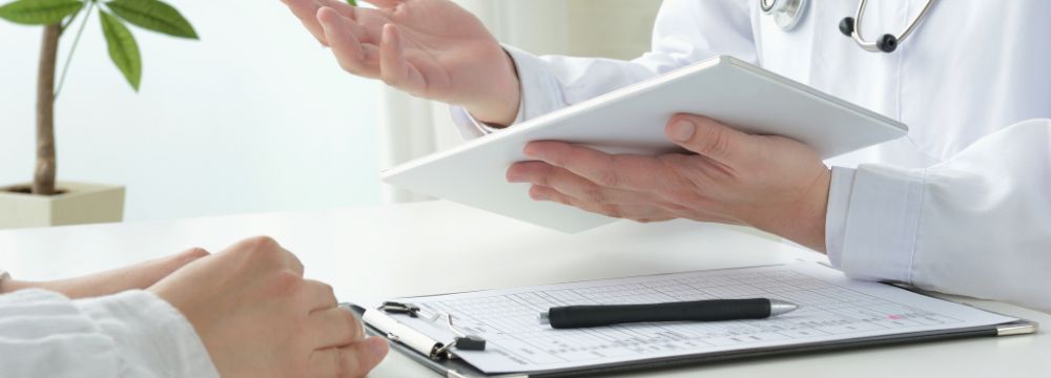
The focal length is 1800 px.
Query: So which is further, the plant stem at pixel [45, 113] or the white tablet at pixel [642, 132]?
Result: The plant stem
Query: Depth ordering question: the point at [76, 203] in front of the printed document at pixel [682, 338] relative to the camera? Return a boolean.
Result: False
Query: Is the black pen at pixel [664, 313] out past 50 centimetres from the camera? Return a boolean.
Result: True
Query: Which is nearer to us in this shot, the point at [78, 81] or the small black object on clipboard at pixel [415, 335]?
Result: The small black object on clipboard at pixel [415, 335]
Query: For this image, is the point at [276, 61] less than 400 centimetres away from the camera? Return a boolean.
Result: True
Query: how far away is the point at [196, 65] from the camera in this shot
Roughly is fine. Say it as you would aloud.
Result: Two hundred twenty-eight centimetres
